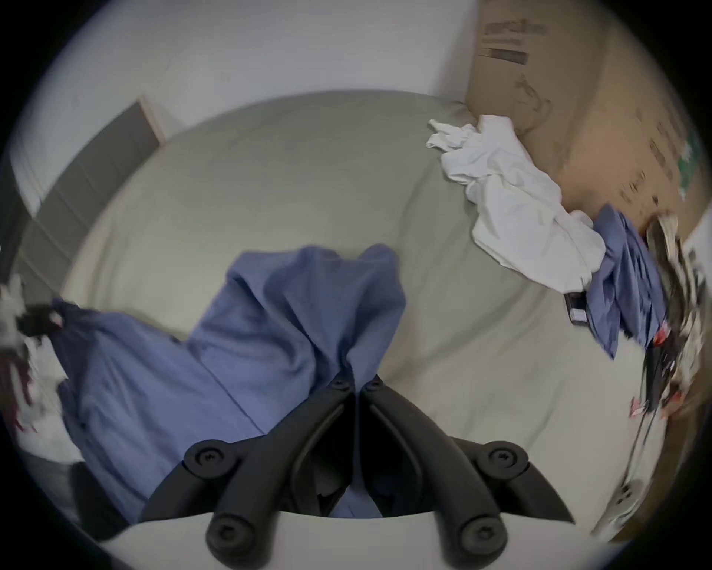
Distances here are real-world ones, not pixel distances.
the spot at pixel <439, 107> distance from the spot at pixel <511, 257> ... 48.0 centimetres
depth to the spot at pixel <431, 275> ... 15.5 centimetres
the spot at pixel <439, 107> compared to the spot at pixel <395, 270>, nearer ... the spot at pixel <395, 270>
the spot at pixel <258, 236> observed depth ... 18.5 centimetres
